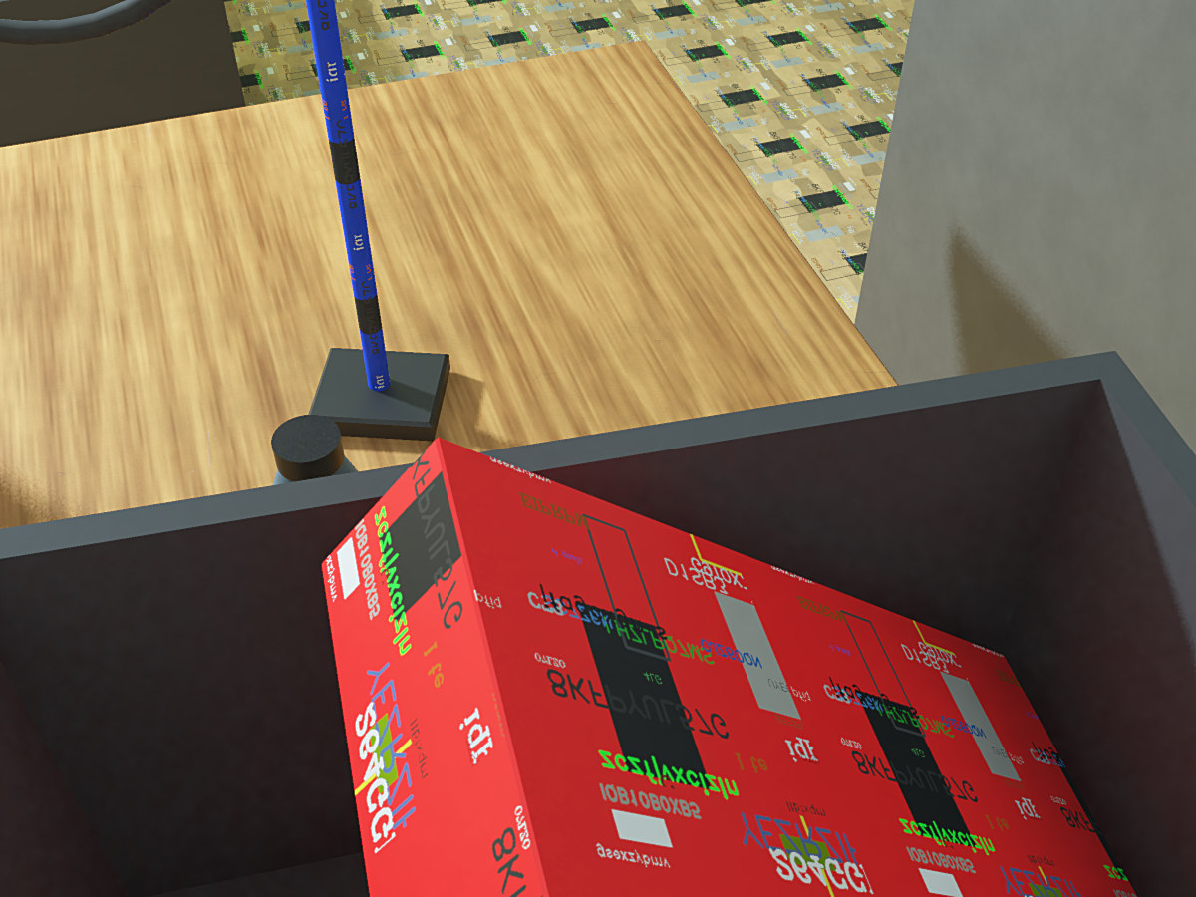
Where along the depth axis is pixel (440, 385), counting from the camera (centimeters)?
~75.3 cm
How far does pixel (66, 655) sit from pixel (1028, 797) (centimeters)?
~32.2 cm
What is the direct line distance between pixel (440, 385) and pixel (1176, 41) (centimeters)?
~52.3 cm
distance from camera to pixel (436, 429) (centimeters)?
~74.3 cm
